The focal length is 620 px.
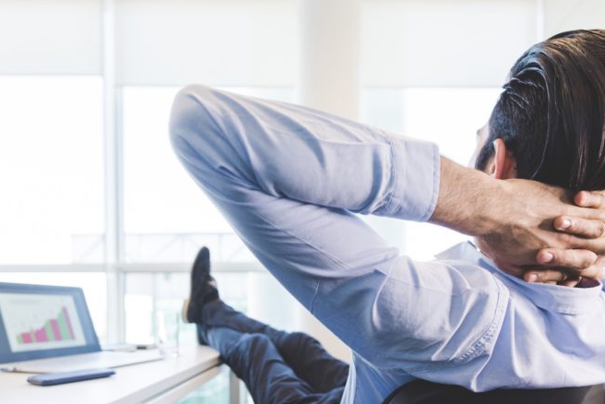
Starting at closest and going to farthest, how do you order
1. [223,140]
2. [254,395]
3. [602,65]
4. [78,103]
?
[223,140]
[602,65]
[254,395]
[78,103]

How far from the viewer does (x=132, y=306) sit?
3.96 metres

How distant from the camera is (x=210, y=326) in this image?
7.30ft

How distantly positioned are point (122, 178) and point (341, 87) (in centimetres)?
158

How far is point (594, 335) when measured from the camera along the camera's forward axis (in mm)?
832

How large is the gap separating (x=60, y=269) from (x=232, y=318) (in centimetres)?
206

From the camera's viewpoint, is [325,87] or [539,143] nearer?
[539,143]

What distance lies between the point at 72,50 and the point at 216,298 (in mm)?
2322

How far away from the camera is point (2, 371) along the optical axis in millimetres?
1376

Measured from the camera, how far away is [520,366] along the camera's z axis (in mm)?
767

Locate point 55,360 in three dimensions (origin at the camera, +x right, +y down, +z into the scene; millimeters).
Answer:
(-625, 400, 1557)

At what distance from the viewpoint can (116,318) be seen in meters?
3.89

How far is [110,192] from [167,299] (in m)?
0.77

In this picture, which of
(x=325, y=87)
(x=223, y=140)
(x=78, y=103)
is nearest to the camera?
(x=223, y=140)

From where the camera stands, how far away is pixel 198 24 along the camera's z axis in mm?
4000

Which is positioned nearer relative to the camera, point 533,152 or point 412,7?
point 533,152

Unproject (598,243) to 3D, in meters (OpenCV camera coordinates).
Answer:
(0.37, 0.05, 0.78)

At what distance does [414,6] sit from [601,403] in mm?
2576

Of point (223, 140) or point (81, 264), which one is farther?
point (81, 264)

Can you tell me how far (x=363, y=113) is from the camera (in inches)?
156

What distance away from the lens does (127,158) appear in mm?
3990

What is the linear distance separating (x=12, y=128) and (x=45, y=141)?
9.0 inches

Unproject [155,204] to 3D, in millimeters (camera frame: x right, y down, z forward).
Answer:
(-945, 15, 3972)
